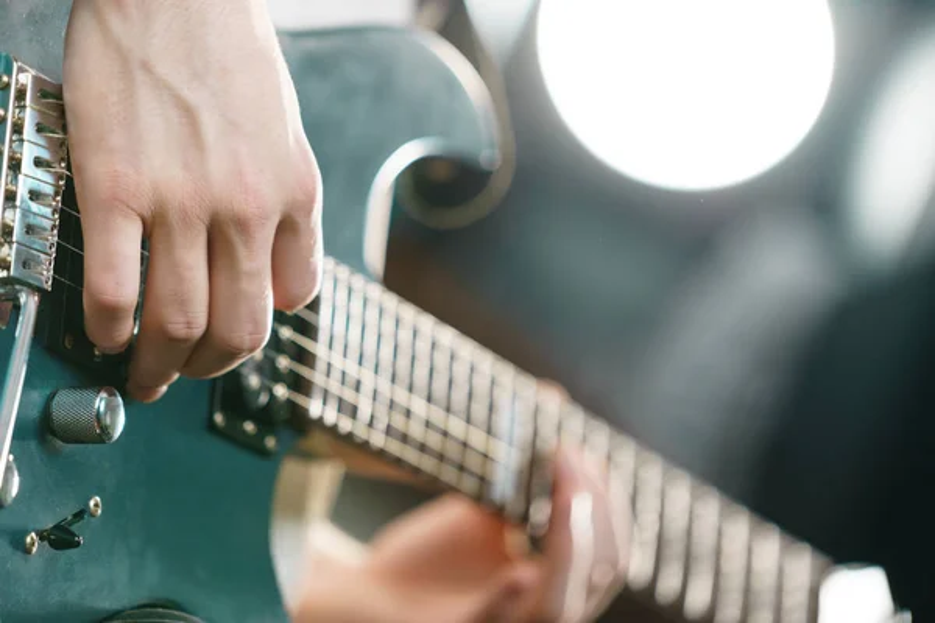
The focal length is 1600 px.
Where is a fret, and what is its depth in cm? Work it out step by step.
Location: (337, 346)
Opposite edges: (332, 425), (342, 267)
Size in pixels = √((342 − 332)² + (425 − 267)²) = 158 px
Real size ≈ 5.8 cm
Depth = focal length × real size ÷ size in pixels = 1600 × 5.8 ÷ 158 = 58.7 cm
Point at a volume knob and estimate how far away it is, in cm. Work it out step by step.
Location: (86, 416)
Opposite edges: (49, 416), (125, 415)
Size in pixels = √((125 − 49)² + (416 − 415)²) = 76 px
Real size ≈ 2.1 cm
Depth = focal length × real size ÷ size in pixels = 1600 × 2.1 ÷ 76 = 44.2 cm
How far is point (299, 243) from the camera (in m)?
0.444
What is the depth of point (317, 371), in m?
0.566
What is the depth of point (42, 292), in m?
0.440
